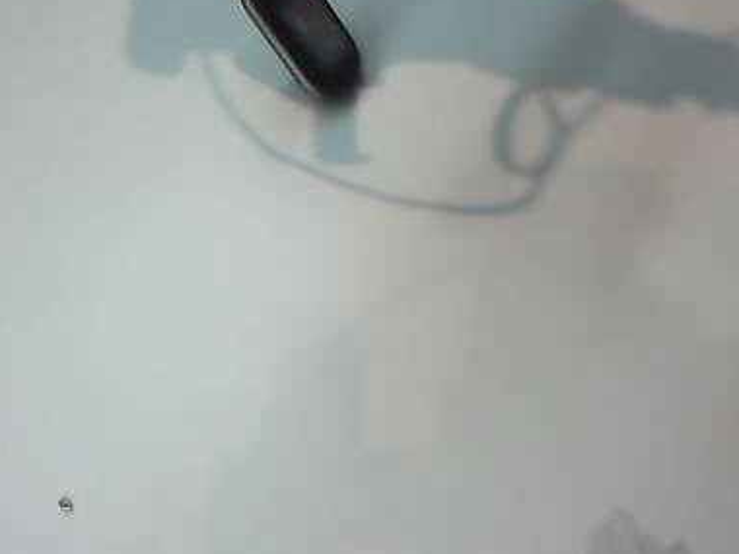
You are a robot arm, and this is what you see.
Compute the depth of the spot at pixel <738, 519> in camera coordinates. 27.4 centimetres
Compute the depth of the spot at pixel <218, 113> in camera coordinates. 37.2 centimetres
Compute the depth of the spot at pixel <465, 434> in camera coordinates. 28.8 centimetres
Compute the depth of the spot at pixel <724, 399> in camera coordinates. 29.8 centimetres
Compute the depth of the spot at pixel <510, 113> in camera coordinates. 37.7 centimetres
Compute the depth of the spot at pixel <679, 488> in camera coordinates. 27.9 centimetres
